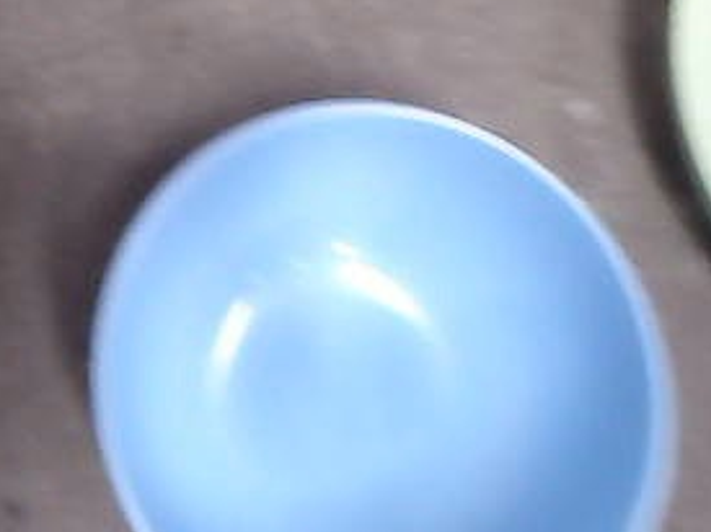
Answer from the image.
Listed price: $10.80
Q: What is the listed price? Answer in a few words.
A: $10.80
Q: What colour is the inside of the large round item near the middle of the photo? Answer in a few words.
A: Light blue
Q: In the actual world, pixel column 233, row 453 is how far from the spot at pixel column 383, row 393?
A: 0.044 metres
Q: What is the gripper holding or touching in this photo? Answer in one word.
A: Nothing
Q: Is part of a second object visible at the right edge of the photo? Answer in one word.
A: Yes
Q: In this image, is the spot at pixel column 383, row 393 over 0.14 metres away from the camera? Answer yes or no.
A: yes
Q: What is the depth value of pixel column 427, row 525?
A: 0.300 metres
